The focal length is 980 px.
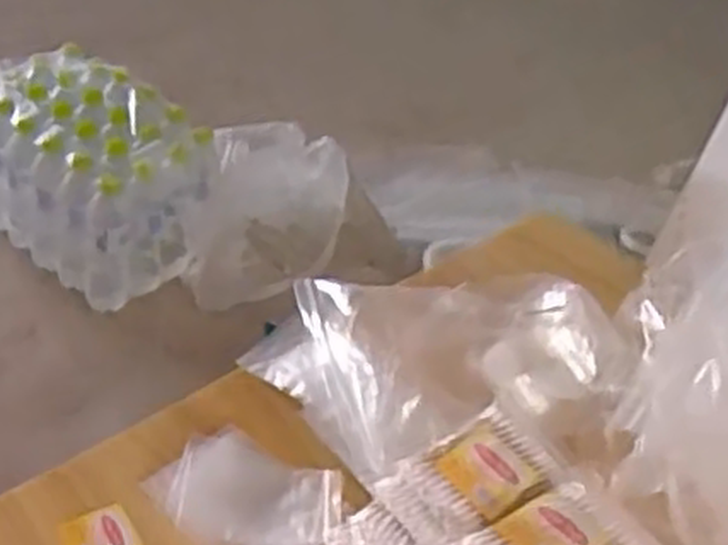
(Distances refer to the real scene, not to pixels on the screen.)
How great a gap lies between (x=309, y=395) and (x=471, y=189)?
123.6cm

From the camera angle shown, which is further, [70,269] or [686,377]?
[70,269]

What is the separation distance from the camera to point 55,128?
54.79 inches

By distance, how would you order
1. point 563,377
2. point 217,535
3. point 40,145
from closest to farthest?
point 217,535
point 563,377
point 40,145

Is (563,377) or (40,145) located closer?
(563,377)

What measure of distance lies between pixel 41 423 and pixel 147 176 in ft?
1.285

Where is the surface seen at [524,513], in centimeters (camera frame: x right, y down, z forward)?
(7.9, 12.3, 51.4)

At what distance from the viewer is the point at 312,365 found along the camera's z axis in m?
0.719

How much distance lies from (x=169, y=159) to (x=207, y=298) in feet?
0.829

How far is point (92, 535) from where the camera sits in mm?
592

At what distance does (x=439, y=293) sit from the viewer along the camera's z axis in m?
0.758

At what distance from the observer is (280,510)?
622 millimetres

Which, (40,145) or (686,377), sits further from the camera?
(40,145)

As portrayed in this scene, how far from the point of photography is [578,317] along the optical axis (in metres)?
0.760

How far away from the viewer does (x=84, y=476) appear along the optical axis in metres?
0.628

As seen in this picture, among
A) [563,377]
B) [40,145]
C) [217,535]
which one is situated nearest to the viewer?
[217,535]

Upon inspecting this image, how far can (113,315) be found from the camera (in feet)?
4.862

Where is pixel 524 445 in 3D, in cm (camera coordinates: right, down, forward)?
(8.5, 9.5, 55.4)

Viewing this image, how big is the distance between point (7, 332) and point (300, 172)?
53.2 centimetres

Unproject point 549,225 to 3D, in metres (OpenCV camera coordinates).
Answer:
(0.157, -0.040, 0.900)

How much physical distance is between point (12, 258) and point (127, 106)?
311mm

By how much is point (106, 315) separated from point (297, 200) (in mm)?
358

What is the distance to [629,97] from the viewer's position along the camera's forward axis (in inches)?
94.75
